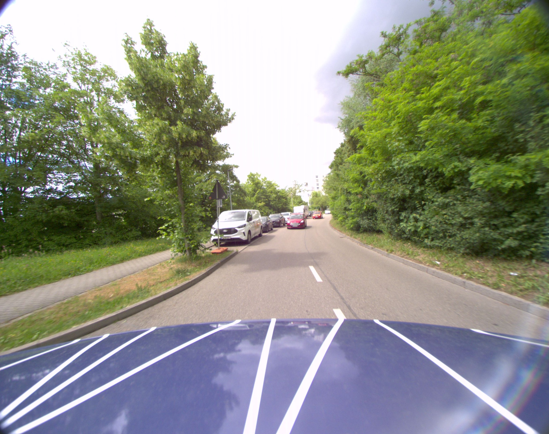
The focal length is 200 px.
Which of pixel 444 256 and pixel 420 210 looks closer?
pixel 444 256

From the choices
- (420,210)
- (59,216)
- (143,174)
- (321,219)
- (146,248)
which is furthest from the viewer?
(321,219)

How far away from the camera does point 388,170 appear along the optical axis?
261 inches

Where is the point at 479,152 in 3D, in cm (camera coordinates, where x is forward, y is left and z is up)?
(431, -441, 138)

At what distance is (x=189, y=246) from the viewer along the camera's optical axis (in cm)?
674

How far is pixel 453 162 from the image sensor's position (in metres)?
5.17

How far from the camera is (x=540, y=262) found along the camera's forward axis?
3.51 m

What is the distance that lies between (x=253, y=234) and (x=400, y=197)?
7790mm

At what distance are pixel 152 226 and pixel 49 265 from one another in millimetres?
8618

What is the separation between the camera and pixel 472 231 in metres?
4.46

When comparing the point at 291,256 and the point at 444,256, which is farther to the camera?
the point at 291,256

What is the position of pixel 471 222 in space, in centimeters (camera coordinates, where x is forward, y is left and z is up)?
(396, -388, -10)

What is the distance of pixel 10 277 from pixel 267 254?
752cm

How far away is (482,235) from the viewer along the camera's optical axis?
14.3 ft

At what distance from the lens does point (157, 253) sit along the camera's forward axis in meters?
9.48

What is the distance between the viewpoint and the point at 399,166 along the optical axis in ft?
19.1

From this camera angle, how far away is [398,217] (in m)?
7.21

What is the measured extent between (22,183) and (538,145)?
64.3 feet

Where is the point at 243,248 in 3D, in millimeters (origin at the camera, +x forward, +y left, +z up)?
(10218, 1599, -1600)

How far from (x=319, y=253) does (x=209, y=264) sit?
4644mm

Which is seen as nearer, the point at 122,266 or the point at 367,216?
the point at 122,266

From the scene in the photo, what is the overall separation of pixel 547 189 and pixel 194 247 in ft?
25.6

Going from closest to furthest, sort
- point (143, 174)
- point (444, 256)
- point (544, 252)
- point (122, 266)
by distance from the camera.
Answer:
point (544, 252), point (444, 256), point (143, 174), point (122, 266)
